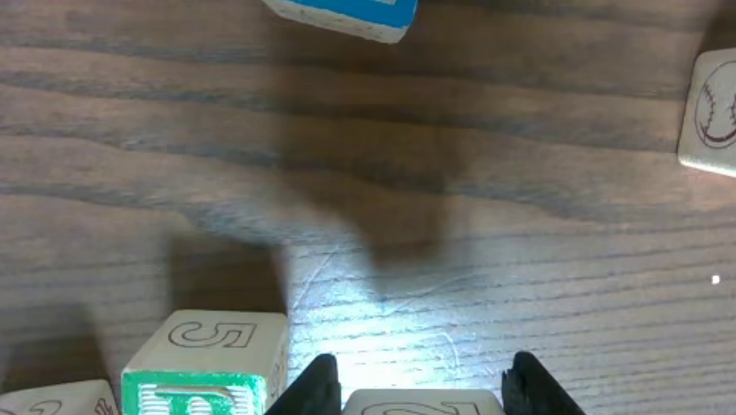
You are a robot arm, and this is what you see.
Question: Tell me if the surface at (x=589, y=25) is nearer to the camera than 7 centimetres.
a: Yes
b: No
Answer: b

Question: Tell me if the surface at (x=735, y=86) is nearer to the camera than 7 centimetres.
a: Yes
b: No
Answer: b

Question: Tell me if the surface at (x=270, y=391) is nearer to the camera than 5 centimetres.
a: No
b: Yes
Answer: a

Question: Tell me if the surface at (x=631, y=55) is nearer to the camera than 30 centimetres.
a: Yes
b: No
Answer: a

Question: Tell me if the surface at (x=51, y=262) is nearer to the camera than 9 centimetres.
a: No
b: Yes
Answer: a

